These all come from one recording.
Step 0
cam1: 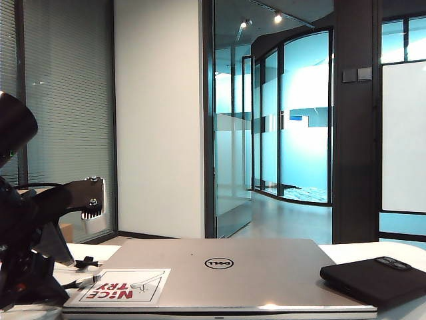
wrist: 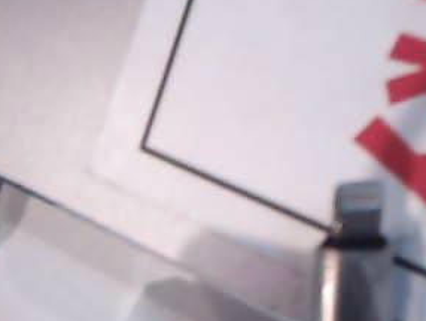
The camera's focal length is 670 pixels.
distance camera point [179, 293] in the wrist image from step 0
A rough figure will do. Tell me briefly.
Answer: 13 centimetres from the camera.
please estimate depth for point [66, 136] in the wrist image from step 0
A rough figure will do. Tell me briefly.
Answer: 12 centimetres or so.
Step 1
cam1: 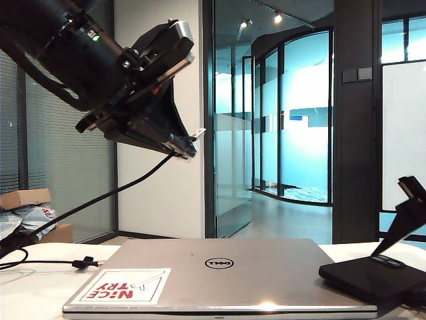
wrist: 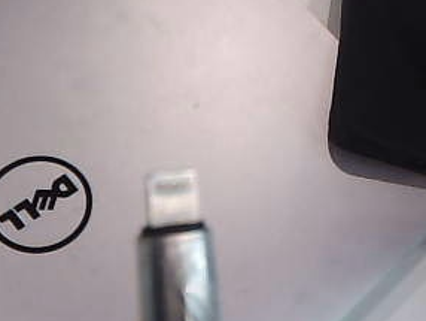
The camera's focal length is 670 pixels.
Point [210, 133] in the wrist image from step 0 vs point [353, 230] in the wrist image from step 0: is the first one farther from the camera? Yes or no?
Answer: Yes.
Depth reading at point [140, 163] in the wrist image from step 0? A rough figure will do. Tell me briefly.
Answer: About 11 centimetres.
